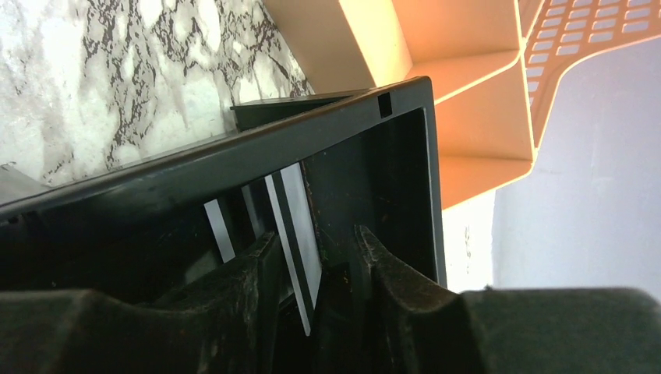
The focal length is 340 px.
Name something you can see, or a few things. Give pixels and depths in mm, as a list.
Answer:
- pale credit card [302, 226]: 182 mm

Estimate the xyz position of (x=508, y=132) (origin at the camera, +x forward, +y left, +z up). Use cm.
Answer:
(21.5, -11.2, 3.6)

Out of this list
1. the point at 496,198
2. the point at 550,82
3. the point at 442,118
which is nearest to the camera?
the point at 442,118

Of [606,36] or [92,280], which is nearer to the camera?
[92,280]

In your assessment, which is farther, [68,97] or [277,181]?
[277,181]

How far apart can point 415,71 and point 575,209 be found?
353mm

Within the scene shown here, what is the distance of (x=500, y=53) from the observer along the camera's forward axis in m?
0.18

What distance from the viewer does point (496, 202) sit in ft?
1.58

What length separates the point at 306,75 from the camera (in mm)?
181

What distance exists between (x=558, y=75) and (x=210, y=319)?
306 millimetres

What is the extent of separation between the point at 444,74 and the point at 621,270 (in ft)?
1.31

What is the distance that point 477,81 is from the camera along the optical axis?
0.17 metres

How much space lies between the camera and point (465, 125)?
0.23 m

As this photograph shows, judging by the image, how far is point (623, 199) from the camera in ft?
1.28

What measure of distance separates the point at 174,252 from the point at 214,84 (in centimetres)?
7.2

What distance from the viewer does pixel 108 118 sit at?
0.382 ft

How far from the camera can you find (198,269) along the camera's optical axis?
14.5 centimetres

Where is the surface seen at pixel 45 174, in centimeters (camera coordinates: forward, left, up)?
(10.5, 9.1, 0.5)
